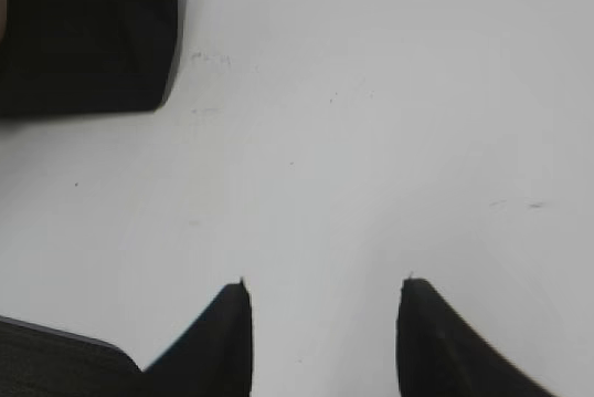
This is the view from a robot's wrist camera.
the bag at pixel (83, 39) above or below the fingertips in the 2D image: Above
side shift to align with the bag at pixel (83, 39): 15.4 centimeters to the left
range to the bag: 35.7 centimeters
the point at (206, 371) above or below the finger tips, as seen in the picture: Below
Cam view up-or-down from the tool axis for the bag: Up
